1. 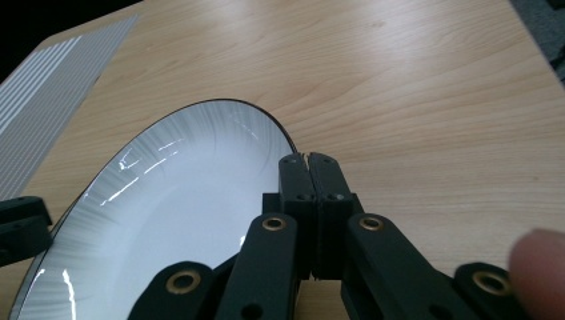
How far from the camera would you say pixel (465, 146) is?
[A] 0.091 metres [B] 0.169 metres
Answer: B
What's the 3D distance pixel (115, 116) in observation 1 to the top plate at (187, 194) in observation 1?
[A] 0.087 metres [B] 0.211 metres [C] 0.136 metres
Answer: B
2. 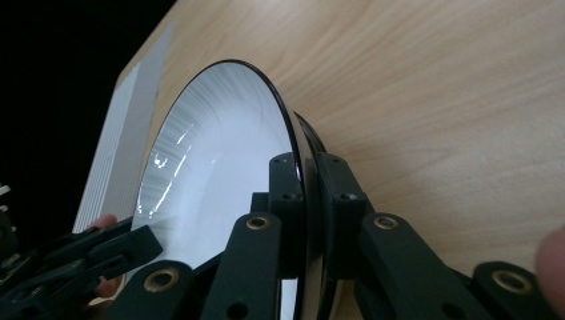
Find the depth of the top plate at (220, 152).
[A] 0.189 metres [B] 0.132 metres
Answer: A
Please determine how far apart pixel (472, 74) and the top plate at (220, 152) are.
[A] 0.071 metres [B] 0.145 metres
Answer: B
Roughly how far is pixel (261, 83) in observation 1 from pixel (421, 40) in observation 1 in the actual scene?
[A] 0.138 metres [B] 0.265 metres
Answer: A
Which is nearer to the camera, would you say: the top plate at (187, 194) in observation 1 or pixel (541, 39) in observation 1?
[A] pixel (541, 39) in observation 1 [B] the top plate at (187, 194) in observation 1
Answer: B
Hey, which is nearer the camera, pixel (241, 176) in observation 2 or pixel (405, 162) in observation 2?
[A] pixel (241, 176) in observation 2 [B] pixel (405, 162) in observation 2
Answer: B
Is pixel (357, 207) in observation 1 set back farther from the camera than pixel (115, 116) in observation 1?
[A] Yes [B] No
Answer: B
